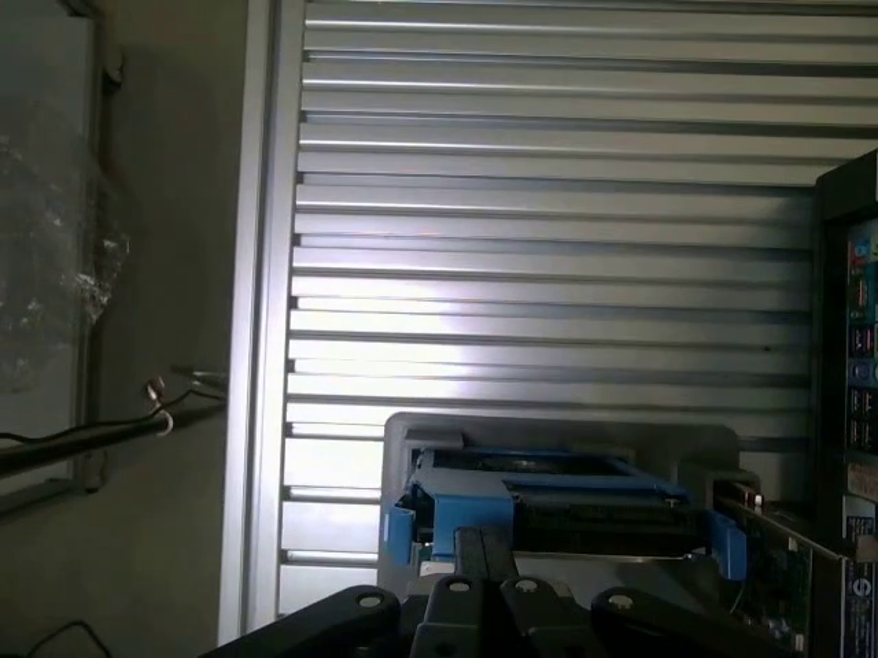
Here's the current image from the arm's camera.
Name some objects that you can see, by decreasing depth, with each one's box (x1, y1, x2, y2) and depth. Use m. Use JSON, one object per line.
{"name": "clear plastic bag", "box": [0, 99, 129, 393], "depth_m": 1.046}
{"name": "black metal pole", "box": [0, 403, 226, 478], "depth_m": 0.337}
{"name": "green circuit board", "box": [734, 522, 814, 655], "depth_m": 0.259}

